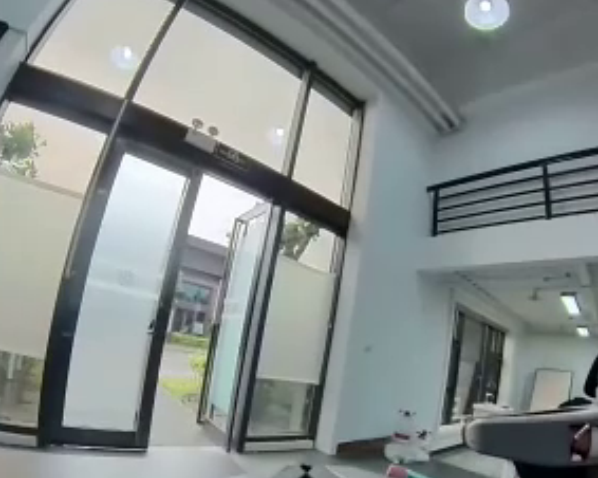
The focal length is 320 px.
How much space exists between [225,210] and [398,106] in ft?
9.32

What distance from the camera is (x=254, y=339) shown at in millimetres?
2683

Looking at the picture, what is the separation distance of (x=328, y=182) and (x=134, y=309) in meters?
2.46

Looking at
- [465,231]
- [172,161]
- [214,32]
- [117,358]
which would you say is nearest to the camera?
[117,358]

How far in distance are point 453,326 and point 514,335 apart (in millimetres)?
2709

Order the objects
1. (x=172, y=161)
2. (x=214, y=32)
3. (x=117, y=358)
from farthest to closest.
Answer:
1. (x=214, y=32)
2. (x=172, y=161)
3. (x=117, y=358)

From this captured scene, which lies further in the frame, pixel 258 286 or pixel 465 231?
pixel 465 231

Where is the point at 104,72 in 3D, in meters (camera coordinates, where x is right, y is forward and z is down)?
(-1.555, 2.370, -1.419)

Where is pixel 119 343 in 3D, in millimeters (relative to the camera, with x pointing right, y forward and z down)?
(-1338, 2101, 722)

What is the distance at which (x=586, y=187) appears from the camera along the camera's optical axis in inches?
110.96

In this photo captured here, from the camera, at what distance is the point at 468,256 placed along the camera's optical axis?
3.56 m

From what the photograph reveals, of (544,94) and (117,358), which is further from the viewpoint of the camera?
(544,94)

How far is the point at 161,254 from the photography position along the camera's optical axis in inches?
95.92

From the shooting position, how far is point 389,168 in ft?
12.91

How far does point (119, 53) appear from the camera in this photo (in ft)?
8.07

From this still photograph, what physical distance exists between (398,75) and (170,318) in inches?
151.56

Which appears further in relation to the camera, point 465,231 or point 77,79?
point 465,231

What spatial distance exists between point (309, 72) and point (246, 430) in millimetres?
3888

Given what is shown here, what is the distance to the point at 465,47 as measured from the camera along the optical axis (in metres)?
3.88

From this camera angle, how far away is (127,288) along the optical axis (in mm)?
2225

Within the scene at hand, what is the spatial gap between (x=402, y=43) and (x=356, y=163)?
187.7 centimetres

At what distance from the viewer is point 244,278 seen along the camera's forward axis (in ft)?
9.98

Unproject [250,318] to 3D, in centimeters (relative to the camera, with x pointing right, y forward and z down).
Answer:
(-43.4, 274.7, 69.0)
